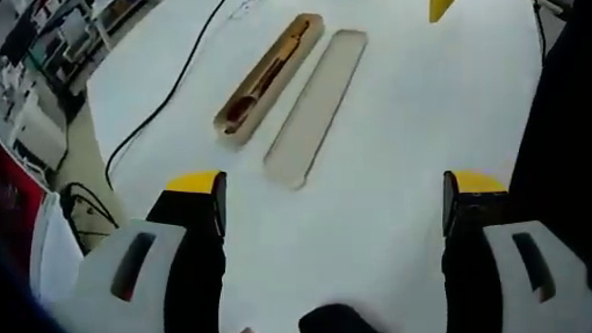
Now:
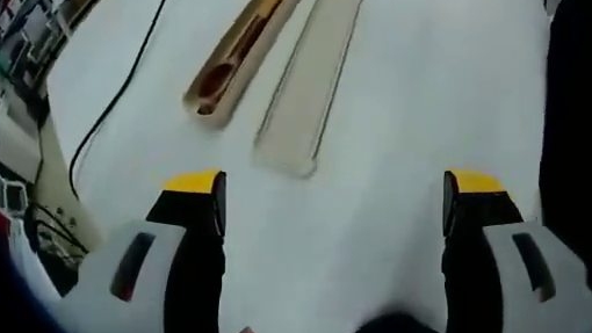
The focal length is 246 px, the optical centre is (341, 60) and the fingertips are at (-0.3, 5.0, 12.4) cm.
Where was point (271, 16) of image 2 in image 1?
[288, 59]
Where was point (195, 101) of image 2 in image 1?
[223, 123]
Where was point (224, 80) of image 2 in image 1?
[246, 109]
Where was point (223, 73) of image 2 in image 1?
[246, 103]
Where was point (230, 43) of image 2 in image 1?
[253, 80]
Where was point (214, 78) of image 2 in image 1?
[239, 107]
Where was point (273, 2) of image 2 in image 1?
[291, 47]
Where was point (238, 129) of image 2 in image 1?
[253, 148]
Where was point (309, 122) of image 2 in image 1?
[307, 145]
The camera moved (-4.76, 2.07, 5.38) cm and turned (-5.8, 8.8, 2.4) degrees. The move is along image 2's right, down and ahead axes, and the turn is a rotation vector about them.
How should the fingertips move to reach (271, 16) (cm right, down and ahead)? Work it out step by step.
In image 1: (288, 59)
Lens distortion: too large to triangulate
Estimated depth ≈ 28.9 cm
Right of the camera ≈ -8.7 cm
Down from the camera ≈ -5.3 cm
From the fingertips = (right, down, depth) − fingertips = (-8.7, -5.3, 28.9) − (-0.3, 5.0, 12.4) = (-8.4, -10.3, 16.5) cm
Would closing now pinch that exact spot? no
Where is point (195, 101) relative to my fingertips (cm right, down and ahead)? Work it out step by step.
In image 1: (223, 123)
Lens distortion: too large to triangulate
Estimated depth ≈ 21.6 cm
Right of the camera ≈ -14.9 cm
Down from the camera ≈ 4.2 cm
From the fingertips = (right, down, depth) − fingertips = (-14.9, 4.2, 21.6) − (-0.3, 5.0, 12.4) = (-14.6, -0.8, 9.2) cm
Would closing now pinch that exact spot? no
